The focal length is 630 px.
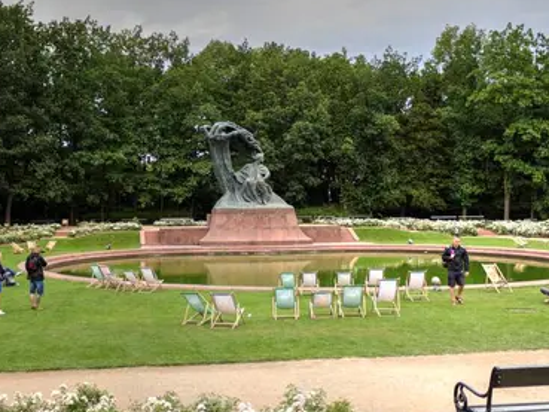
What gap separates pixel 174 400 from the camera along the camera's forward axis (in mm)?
6702

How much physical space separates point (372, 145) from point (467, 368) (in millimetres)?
44953

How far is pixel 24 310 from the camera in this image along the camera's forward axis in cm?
1452

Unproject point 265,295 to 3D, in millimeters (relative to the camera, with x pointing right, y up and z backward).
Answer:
(-246, -2344, -16702)

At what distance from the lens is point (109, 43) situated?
5465 centimetres

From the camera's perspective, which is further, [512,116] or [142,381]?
[512,116]

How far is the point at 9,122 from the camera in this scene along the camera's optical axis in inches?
1686

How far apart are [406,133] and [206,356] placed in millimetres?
46823

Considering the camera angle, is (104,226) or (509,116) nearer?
(104,226)

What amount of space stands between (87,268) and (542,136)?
130 feet

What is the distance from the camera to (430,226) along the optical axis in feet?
126

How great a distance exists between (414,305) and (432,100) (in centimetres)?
4589

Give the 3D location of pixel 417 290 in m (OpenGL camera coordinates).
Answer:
(3.74, -2.23, -16.98)

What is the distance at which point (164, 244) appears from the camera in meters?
32.4

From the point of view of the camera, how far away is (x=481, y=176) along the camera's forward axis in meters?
52.9

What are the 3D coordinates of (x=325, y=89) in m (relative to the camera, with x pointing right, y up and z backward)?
(4.47, 10.35, -56.39)

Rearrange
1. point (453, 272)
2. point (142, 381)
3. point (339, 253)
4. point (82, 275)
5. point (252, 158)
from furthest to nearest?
point (252, 158)
point (339, 253)
point (82, 275)
point (453, 272)
point (142, 381)

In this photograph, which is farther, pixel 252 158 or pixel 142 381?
pixel 252 158

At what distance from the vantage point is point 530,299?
15.9 m

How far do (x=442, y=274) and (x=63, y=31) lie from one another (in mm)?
40314

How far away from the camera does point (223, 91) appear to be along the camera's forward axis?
5292cm

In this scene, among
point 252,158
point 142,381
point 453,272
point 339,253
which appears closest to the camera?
point 142,381

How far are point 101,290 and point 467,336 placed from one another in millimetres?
9961
